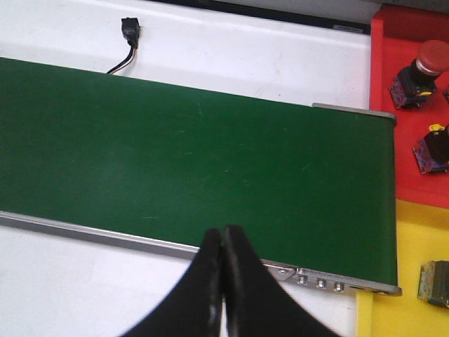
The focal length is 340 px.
To reach the red-capped button, the hand has to go right.
The lateral offset of the red tray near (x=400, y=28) from the gripper fingertips is 21.5 centimeters right.
To be level with the red tray, the gripper must still advance 36.7 centimeters.
